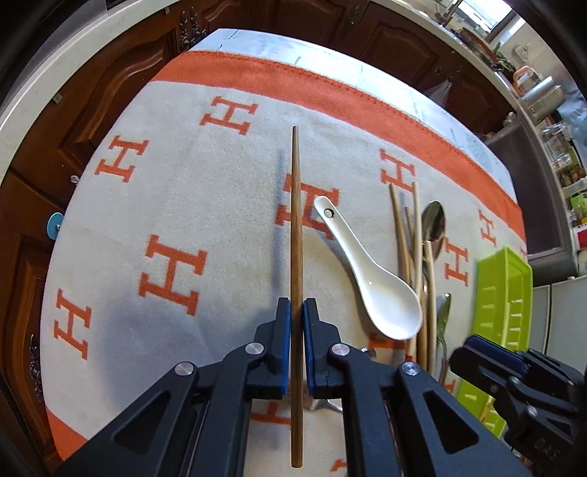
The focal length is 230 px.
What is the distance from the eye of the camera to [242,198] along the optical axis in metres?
0.151

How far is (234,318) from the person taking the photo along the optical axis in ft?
0.436

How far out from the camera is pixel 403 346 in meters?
0.152

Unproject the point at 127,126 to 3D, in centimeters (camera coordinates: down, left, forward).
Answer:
(-11.3, 15.1, 14.3)

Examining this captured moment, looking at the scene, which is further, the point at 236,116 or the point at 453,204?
the point at 453,204

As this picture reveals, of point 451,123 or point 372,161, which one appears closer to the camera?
point 372,161

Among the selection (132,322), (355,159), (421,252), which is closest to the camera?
(132,322)

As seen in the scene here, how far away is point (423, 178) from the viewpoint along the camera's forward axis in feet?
0.652

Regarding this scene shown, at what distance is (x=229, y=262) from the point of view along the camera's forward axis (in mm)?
140

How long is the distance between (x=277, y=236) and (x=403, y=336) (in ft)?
0.372

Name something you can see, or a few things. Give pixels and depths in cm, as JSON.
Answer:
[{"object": "brown chopstick", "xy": [296, 227], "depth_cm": 13.5}]

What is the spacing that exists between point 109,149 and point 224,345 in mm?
189

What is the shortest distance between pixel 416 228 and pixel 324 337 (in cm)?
12.9

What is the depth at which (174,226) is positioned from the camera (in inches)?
5.37

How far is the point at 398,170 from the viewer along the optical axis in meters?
0.191

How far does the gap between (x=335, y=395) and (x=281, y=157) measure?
0.521 ft

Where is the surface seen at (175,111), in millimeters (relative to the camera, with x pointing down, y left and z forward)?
(-124, 105, 156)

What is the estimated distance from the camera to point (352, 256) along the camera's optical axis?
0.152m
